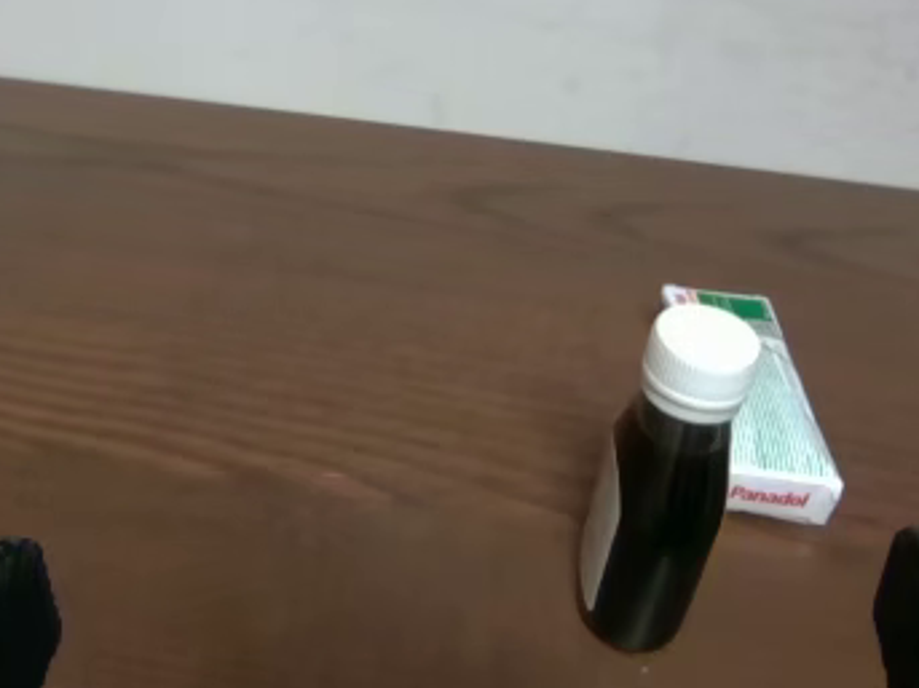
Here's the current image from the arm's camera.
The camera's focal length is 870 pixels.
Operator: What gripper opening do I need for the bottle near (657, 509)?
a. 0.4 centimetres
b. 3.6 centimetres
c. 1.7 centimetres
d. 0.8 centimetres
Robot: b. 3.6 centimetres
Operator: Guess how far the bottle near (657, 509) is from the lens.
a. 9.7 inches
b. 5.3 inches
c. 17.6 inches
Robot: a. 9.7 inches
